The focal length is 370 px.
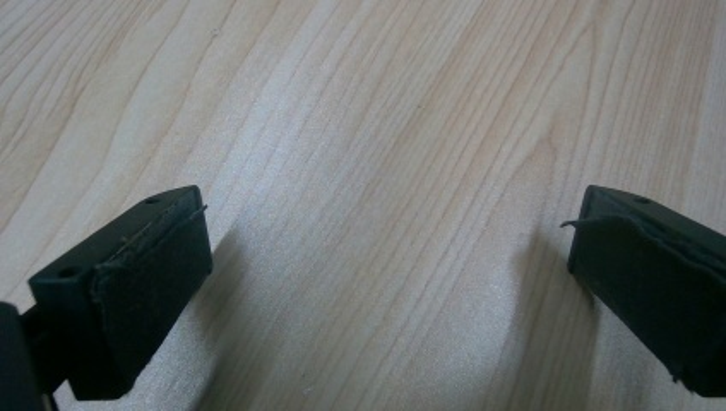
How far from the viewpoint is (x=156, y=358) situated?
0.09 meters

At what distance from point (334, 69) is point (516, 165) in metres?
0.06

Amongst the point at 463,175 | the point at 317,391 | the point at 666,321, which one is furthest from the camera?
the point at 463,175

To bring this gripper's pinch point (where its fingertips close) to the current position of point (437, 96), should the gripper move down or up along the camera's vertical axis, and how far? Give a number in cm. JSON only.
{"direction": "up", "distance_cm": 3.6}

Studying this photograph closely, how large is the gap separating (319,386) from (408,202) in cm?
5.1

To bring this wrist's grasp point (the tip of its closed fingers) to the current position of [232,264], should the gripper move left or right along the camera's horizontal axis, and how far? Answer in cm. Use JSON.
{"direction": "left", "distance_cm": 4.3}

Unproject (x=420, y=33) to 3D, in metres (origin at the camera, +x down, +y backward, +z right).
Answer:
(-0.059, -0.126, 0.019)

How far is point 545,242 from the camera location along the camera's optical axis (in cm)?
9.7

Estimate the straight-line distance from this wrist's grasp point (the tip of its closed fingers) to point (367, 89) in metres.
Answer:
0.04

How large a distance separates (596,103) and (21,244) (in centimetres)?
16.9

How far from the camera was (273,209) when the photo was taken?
0.10m

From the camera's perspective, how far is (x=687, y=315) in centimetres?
6.0

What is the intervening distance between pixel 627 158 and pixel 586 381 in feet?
0.21

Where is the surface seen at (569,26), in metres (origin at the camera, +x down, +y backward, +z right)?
(-0.062, -0.127, 0.071)

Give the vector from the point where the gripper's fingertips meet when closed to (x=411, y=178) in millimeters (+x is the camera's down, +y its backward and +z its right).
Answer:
(-9, 7, 4)

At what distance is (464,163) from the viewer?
0.11 metres

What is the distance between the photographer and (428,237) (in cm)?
9.8

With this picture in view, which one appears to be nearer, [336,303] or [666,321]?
[666,321]

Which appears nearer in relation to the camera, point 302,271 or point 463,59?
point 302,271

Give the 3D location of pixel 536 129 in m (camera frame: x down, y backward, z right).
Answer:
(-0.023, -0.111, 0.052)

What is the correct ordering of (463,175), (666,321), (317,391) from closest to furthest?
(666,321)
(317,391)
(463,175)

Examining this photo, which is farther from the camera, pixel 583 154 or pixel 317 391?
pixel 583 154

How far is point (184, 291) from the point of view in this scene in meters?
0.07

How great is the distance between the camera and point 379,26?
12.7 cm

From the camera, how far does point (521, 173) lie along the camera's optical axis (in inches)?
4.15

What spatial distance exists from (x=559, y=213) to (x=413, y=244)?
1.62 inches
